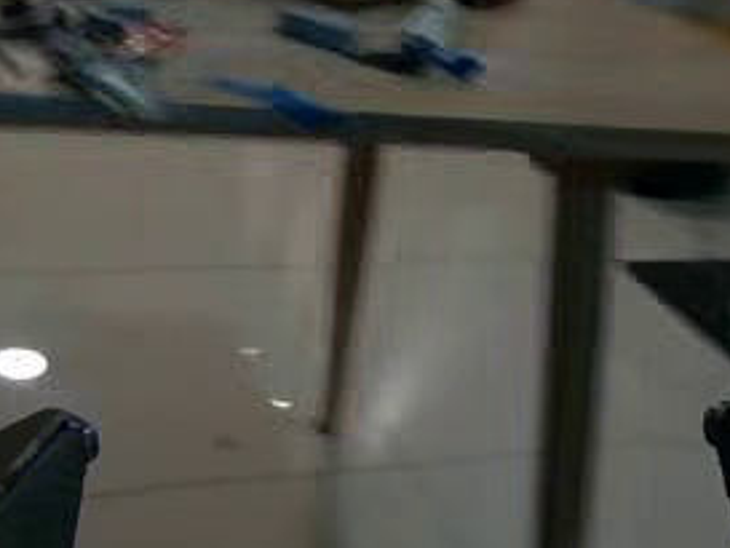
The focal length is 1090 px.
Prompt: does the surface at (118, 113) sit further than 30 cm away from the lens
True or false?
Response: true

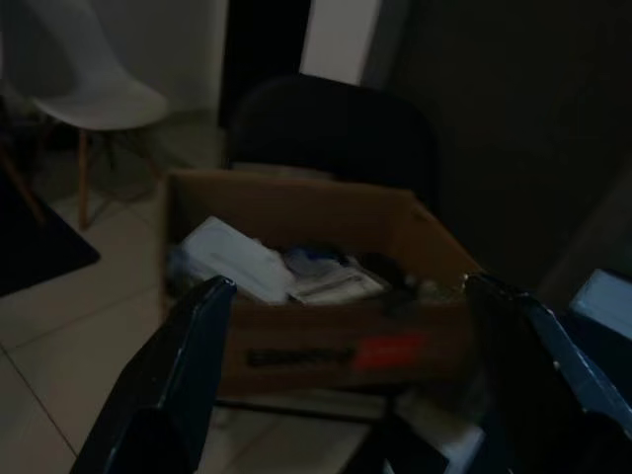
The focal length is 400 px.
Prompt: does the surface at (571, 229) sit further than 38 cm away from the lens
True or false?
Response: true

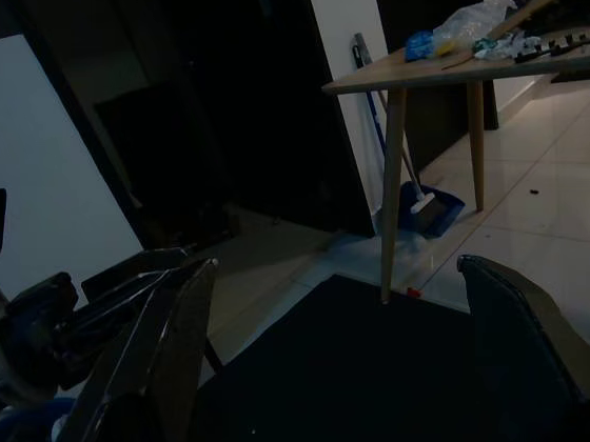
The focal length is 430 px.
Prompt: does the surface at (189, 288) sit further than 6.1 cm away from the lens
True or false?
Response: true

